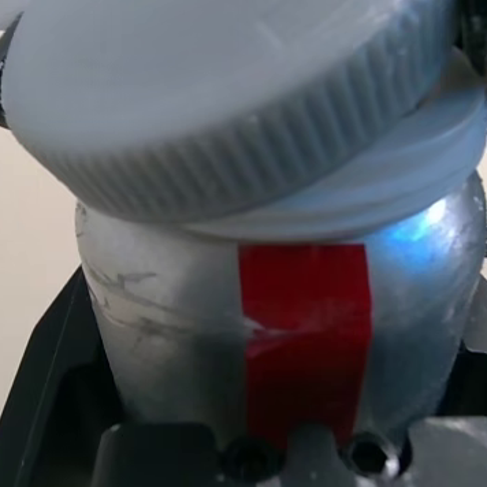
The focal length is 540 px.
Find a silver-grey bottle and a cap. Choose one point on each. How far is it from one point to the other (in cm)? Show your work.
Silver-grey bottle: at (290, 278), depth ≈ 6.2 cm
Cap: at (235, 29), depth ≈ 5.7 cm
Gap in the image plane ≈ 2.8 cm
Depth gap = 6.2 − 5.7 = 0.5 cm
Straight-line distance = √(gap in the image plane² + depth gap²) = √(2.8² + 0.5²) = 2.8 cm
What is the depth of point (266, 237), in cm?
6.1
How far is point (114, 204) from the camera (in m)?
0.062
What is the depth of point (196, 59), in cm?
5.8
